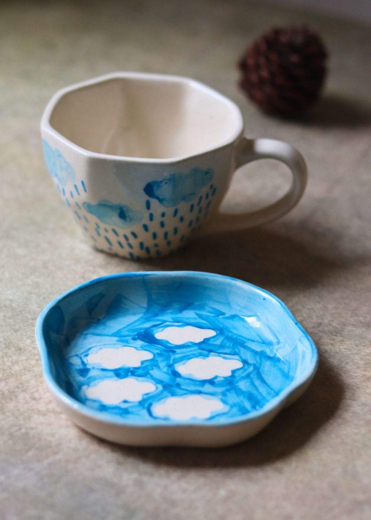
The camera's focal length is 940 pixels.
Operator: Seen from the camera, which is farther off, the dried pine cone or the ceramic mug?
Robot: The dried pine cone
Operator: From this vantage point, how far off is the handmade pottery at pixel (173, 357)?
Robot: ~42.6 centimeters
Operator: How long is the handmade pottery at pixel (173, 357) in reality?
Robot: ~12.4 centimeters
Operator: The dried pine cone width?
Robot: ~5.7 centimeters
